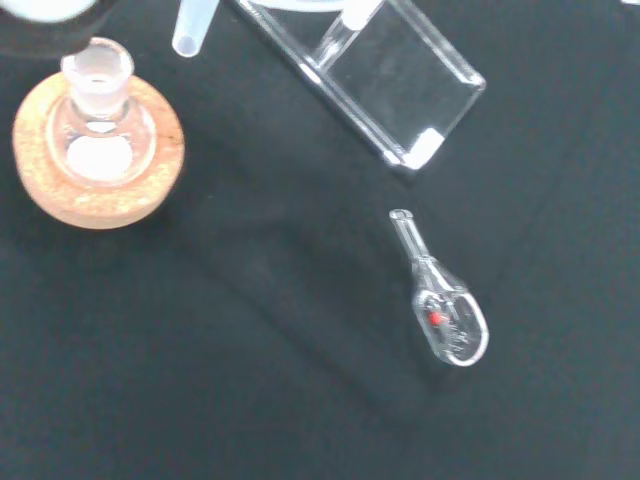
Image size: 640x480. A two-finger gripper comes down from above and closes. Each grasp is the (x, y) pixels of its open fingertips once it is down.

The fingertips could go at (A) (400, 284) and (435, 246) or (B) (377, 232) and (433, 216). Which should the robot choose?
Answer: A

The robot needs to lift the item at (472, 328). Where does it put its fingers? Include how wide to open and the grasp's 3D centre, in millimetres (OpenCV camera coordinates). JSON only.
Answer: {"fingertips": [[397, 290], [462, 275]], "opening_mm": 52, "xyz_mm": [70, 27, 393]}

